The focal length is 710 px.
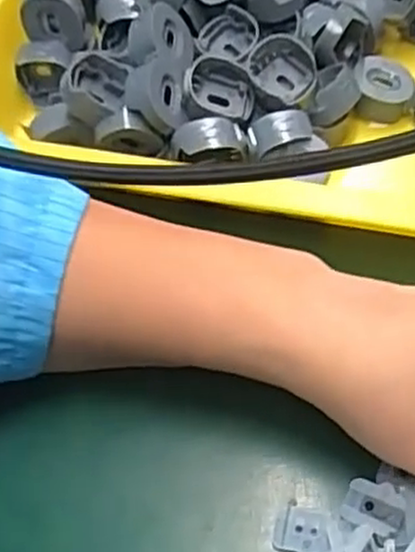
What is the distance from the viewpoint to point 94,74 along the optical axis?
32.5 centimetres

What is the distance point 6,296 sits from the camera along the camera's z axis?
247 mm

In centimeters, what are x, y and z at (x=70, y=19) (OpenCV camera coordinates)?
(-5.6, -10.7, 35.4)

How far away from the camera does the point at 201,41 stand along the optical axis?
338mm

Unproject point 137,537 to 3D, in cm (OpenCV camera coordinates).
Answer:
(-2.5, 9.3, 24.7)

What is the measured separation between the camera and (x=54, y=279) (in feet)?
0.814

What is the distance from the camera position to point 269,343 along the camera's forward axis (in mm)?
225

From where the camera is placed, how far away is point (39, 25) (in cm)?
35.0

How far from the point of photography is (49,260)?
0.817ft

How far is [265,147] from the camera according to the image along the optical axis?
11.87 inches

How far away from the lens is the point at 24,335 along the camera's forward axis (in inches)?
9.95
